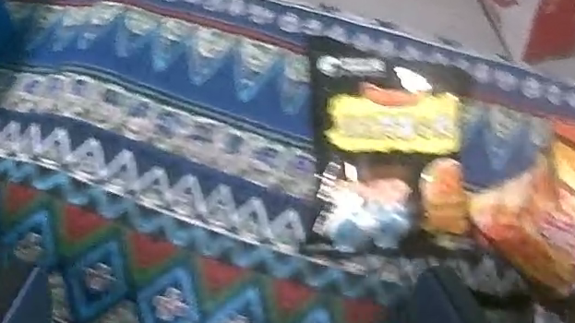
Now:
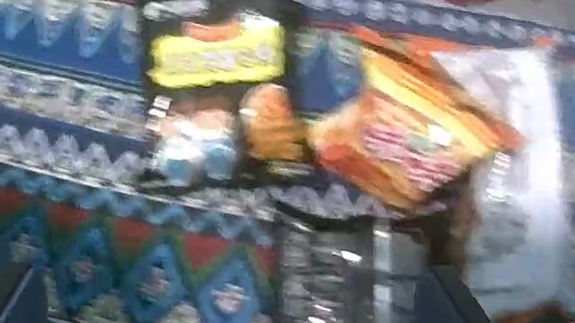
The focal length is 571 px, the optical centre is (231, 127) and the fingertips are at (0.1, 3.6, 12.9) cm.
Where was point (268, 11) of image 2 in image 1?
[446, 82]
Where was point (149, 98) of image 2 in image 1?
[320, 158]
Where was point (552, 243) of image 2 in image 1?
out of view
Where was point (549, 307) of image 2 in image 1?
out of view
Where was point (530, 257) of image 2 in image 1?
out of view
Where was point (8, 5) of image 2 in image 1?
[154, 32]
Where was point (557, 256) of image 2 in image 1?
out of view
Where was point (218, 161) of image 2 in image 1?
[389, 231]
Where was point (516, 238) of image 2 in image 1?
out of view
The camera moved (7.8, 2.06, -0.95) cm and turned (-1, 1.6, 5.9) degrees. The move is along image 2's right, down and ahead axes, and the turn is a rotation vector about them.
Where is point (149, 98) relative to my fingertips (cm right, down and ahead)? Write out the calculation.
In image 1: (320, 158)
Lens distortion: small
With the camera's turn undone = (320, 158) rotated by (1, -1.6, -5.9) degrees = (306, 139)
Disparity in x = 306 - 149 = 157 px
Pixels from centre = 306 - 231 = 75 px
Depth = (focal length * move right - pixels from centre * move ahead) / disparity = (571 * 7.8 - 75 * (-0.95)) / 157 = (4453.8 - (-71.25)) / 157 = 4525.05 / 157 = 28.8 cm
Right of the camera = (x - centre x) * depth / focal length = (149 - 231) * 28.8 / 571 = -4.1 cm
Down from the camera = (y - centre y) * depth / focal length = (98 - 127) * 28.8 / 571 = -1.5 cm
From the fingertips = (right, down, depth) - fingertips = (-4.1, -1.5, 28.8) - (0.1, 3.6, 12.9) = (-4.2, -5.1, 15.9) cm
Would closing now pinch that exact spot? no
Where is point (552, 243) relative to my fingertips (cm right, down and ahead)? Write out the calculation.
In image 1: out of view, so can't triangulate
Depth ~ 21.7 cm
Right of the camera ~ 14.0 cm
Down from the camera ~ 5.0 cm
From the fingertips = (right, down, depth) - fingertips = (14.0, 5.0, 21.7) - (0.1, 3.6, 12.9) = (13.9, 1.4, 8.8) cm
Would closing now pinch that exact spot? no
